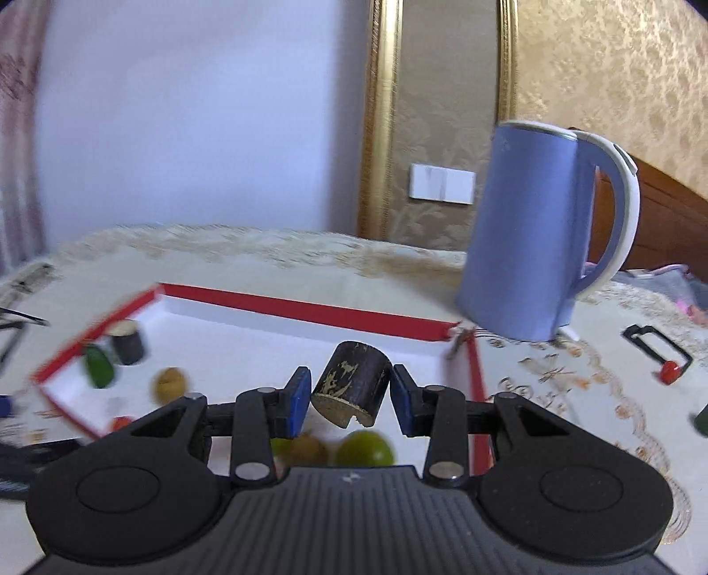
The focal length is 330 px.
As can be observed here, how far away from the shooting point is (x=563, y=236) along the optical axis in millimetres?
277

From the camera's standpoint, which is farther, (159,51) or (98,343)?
(159,51)

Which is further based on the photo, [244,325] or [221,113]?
[221,113]

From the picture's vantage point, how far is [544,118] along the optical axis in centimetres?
76.4

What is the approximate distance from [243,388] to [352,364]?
138 mm

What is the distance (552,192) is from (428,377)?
0.700 feet

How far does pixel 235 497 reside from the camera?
4.7 cm

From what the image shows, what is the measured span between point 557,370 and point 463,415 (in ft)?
0.87

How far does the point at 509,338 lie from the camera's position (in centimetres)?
32.7

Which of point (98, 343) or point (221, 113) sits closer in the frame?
point (98, 343)

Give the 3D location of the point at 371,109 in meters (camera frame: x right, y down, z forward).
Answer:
(0.055, -0.449, 0.710)

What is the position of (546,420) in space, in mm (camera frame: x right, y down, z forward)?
(51, 33, 71)

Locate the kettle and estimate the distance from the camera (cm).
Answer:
[526,230], 29.0 cm

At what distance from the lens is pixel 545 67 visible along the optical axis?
696mm

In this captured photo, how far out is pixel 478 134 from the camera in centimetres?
75.0

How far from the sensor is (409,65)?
0.68 m

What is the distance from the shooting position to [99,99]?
702 millimetres

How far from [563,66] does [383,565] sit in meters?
1.21
